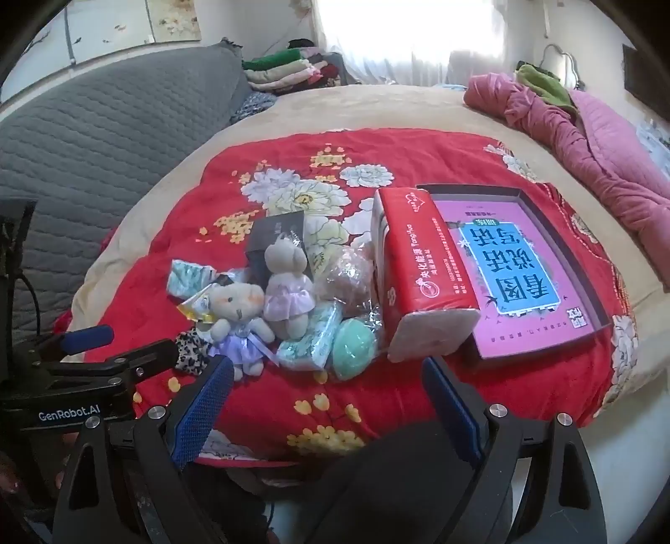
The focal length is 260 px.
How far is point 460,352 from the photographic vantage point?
0.798ft

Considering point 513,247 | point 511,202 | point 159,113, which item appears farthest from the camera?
point 159,113

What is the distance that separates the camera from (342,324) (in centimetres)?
24.7

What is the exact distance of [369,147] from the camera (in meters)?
0.569

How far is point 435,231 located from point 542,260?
220mm

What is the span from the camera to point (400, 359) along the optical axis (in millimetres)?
245

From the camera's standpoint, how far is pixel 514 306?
0.256 meters

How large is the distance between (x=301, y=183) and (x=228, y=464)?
1.666 ft

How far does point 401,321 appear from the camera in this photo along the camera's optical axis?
193 mm

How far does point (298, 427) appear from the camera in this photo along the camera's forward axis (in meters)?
0.233

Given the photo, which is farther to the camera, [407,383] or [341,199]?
[341,199]

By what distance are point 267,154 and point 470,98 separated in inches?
40.18

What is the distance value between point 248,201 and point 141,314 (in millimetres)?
314

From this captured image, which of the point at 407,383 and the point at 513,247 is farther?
the point at 513,247

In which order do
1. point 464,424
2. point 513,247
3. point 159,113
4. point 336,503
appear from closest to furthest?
point 464,424 → point 336,503 → point 513,247 → point 159,113

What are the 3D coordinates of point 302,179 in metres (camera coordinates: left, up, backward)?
(0.058, 0.226, -0.513)

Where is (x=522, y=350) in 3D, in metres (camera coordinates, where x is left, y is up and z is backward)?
(-0.212, -0.070, -0.220)

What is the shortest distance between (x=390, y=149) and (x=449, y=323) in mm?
514

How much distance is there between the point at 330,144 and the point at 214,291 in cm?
52.1

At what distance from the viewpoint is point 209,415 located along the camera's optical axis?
85 mm

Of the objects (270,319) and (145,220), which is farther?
(145,220)

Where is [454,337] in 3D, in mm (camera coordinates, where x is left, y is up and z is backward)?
(-113, -46, -214)

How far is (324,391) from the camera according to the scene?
0.244 m
